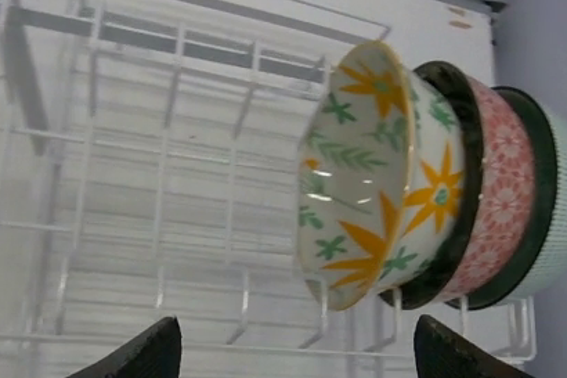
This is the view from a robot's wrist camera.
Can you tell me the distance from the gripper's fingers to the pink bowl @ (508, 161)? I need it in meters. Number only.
0.120

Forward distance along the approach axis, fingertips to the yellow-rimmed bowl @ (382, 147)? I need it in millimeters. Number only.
146

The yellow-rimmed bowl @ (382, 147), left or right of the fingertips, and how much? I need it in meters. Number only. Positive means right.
+0.043

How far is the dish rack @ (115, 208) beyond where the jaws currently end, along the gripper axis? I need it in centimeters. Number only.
26.1

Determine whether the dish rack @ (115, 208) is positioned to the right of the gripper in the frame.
no

